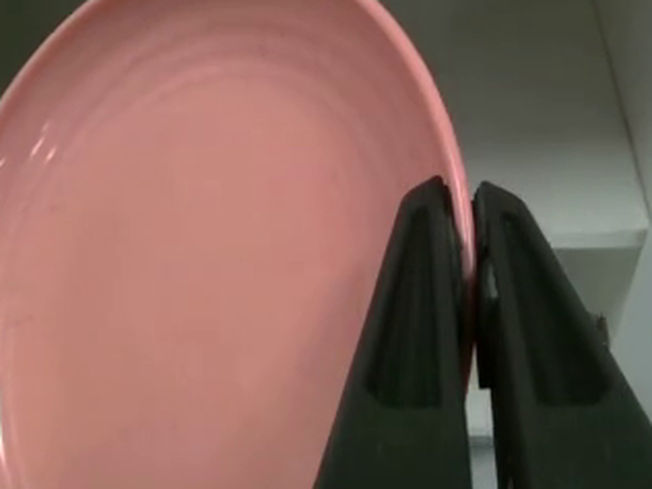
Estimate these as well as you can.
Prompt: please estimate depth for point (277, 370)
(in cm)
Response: Maybe 15.1 cm.

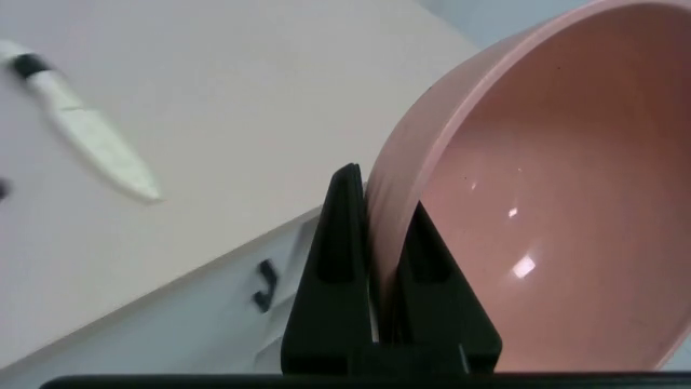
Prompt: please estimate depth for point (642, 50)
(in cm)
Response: Maybe 11.3 cm.

